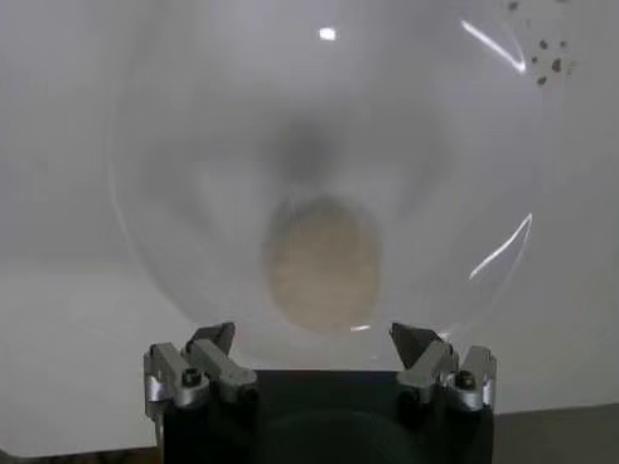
- distance camera to the white plate at (x=203, y=164): 30 cm
- the spot at (x=324, y=411)/the baozi at (x=324, y=264) farther from lens: the baozi at (x=324, y=264)
- range to the spot at (x=541, y=231): 35 cm
- the spot at (x=535, y=214) depth from viewpoint: 35 cm
- depth at the spot at (x=335, y=336): 32 cm
- larger camera distance the spot at (x=75, y=122) or the spot at (x=596, y=149): the spot at (x=596, y=149)
